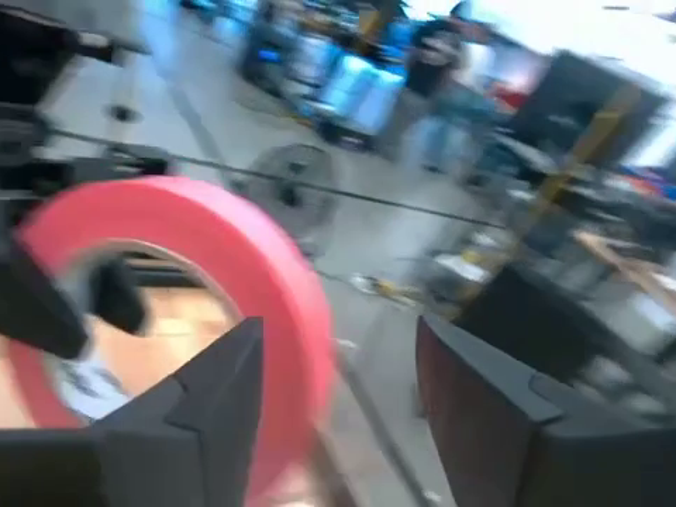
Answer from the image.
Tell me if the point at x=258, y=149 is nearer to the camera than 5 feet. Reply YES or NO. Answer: NO
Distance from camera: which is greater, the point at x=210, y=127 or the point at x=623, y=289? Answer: The point at x=210, y=127
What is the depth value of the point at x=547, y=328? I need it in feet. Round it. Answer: 7 feet
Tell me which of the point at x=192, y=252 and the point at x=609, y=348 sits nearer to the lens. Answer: The point at x=192, y=252
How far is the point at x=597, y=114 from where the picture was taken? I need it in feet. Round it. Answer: 8 feet
